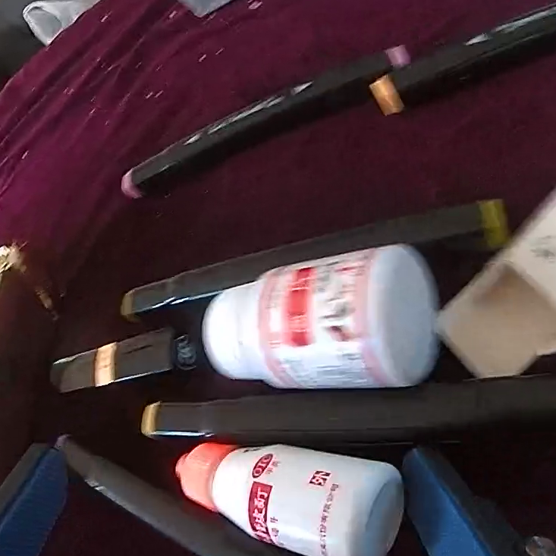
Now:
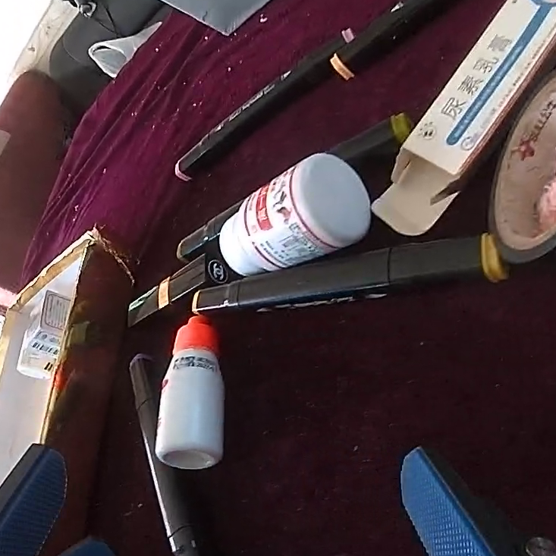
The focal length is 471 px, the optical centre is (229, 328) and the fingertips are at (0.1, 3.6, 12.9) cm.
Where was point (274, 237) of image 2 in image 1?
[311, 358]
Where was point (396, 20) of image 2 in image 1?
[470, 57]
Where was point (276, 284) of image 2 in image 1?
[294, 416]
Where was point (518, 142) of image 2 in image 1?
out of view
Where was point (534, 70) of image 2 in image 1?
out of view
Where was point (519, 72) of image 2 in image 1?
out of view
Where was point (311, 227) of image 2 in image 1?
[377, 363]
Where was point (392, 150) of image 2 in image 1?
[474, 249]
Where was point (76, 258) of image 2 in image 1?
out of view
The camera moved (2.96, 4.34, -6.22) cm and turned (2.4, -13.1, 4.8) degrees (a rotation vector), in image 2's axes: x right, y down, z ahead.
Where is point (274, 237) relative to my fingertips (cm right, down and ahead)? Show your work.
In image 1: (311, 358)
Lens distortion: small
Without the rotation = (311, 358) rotated by (-2.4, 13.1, -4.8) degrees = (432, 369)
Disparity in x = 432 - 274 = 158 px
Pixels from centre = 432 - 229 = 203 px
Depth = (focal length * move right - pixels from centre * move ahead) / disparity = (471 * 2.96 - 203 * (-6.22)) / 158 = (1394.16 - (-1262.66)) / 158 = 2656.82 / 158 = 16.8 cm
Right of the camera = (x - centre x) * depth / focal length = (274 - 229) * 16.8 / 471 = 1.6 cm
Down from the camera = (y - centre y) * depth / focal length = (237 - 328) * 16.8 / 471 = -3.2 cm
From the fingertips = (right, down, depth) - fingertips = (1.6, -3.2, 16.8) - (0.1, 3.6, 12.9) = (1.5, -6.8, 3.9) cm
Between the fingers? no
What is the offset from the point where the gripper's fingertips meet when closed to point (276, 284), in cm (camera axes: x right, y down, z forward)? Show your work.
In image 1: (294, 416)
Lens distortion: small
Without the rotation = (294, 416) rotated by (-2.4, 13.1, -4.8) degrees = (419, 432)
Disparity in y = 432 - 284 = 148 px
Pixels from centre = 432 - 328 = 104 px
Depth = (focal length * move down - pixels from centre * move ahead) / disparity = (471 * 4.34 - 104 * (-6.22)) / 148 = (2044.14 - (-646.88)) / 148 = 2691.02 / 148 = 18.2 cm
Right of the camera = (x - centre x) * depth / focal length = (276 - 229) * 18.2 / 471 = 1.8 cm
Down from the camera = (y - centre y) * depth / focal length = (284 - 328) * 18.2 / 471 = -1.7 cm
From the fingertips = (right, down, depth) - fingertips = (1.8, -1.7, 18.2) - (0.1, 3.6, 12.9) = (1.7, -5.3, 5.3) cm
Between the fingers? no
